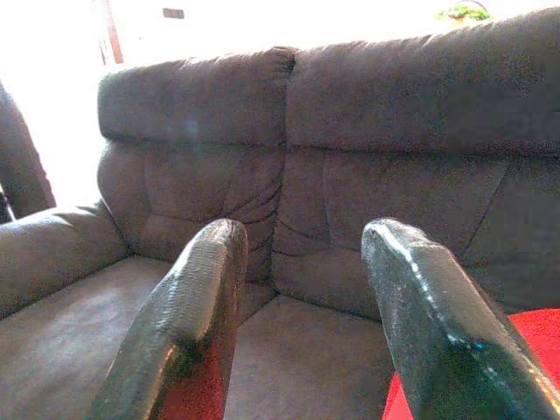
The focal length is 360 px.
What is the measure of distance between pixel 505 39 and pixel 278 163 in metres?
0.460

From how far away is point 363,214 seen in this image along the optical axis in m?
0.678

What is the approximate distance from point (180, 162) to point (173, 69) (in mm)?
222

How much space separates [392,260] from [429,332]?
0.77 inches

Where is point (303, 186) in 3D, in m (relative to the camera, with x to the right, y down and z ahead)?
(0.044, -0.046, 0.766)

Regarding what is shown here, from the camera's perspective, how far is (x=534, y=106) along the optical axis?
499mm

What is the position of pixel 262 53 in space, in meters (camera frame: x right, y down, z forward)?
(-0.044, -0.325, 0.746)

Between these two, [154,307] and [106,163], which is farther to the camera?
[106,163]

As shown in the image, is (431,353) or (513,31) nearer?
(431,353)

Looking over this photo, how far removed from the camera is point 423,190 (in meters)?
0.631

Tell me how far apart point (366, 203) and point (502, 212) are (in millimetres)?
225

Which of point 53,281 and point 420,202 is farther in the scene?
point 53,281

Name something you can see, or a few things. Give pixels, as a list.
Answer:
- pillow (533, 332)

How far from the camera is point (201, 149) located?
0.877 m

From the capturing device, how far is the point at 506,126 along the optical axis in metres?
0.526

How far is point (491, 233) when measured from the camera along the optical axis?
1.883 ft

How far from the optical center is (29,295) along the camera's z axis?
81.1 centimetres

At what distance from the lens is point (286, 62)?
734 mm
